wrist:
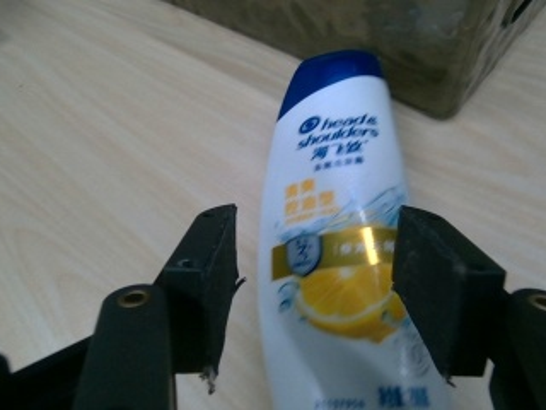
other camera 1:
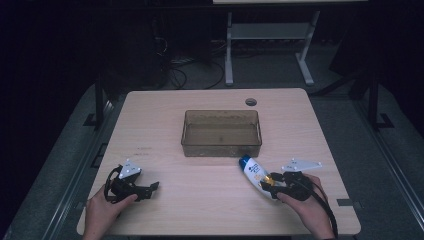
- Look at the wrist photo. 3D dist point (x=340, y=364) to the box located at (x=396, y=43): 5.6 inches
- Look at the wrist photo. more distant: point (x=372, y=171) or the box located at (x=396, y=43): The box located at (x=396, y=43)
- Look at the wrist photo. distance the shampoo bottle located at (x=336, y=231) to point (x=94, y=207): 5.3 inches
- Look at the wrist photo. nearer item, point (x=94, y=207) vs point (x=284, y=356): Point (x=284, y=356)
